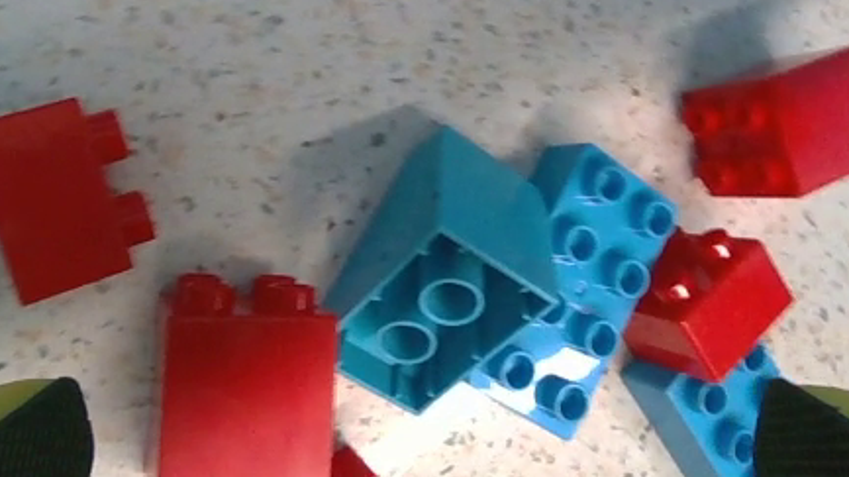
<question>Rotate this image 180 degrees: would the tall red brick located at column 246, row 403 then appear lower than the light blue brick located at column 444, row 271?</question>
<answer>no</answer>
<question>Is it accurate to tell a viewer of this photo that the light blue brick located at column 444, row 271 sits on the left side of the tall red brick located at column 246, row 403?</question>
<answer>no</answer>
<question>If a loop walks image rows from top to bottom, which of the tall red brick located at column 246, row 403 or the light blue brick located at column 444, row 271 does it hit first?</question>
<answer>the light blue brick</answer>
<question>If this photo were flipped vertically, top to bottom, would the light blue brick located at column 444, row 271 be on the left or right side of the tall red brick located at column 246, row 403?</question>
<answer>right</answer>
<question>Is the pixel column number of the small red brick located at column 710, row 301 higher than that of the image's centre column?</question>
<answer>yes</answer>
